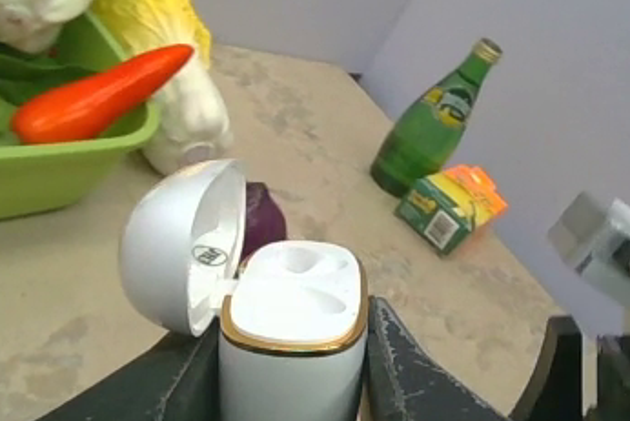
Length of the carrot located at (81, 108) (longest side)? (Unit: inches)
4.7 inches.
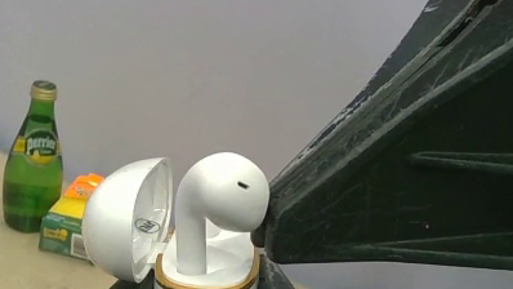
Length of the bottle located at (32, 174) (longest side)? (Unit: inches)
7.1 inches.
